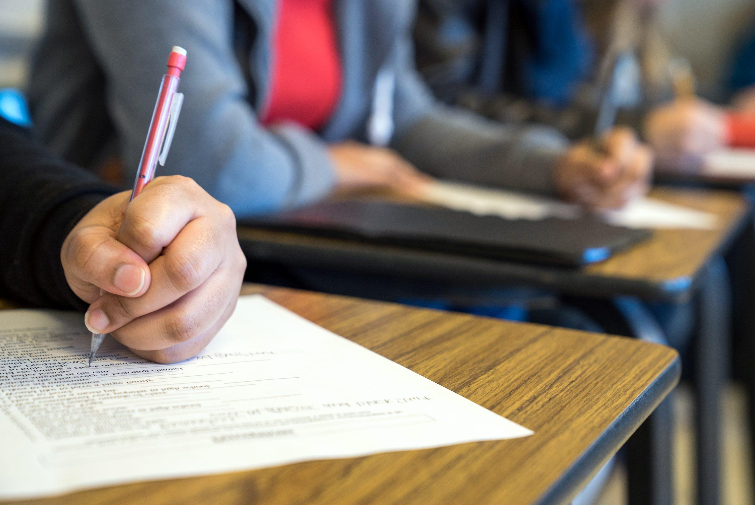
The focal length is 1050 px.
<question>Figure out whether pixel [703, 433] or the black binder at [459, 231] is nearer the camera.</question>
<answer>The black binder at [459, 231].</answer>
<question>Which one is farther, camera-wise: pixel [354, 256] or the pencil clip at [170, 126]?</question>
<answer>Pixel [354, 256].</answer>
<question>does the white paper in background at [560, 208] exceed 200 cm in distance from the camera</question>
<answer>No.</answer>
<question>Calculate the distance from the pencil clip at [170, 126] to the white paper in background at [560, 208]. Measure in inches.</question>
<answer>20.3 in.</answer>
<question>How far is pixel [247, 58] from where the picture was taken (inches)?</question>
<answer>35.1 in.</answer>
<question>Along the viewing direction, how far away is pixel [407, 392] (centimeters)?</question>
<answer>48.4 cm.</answer>
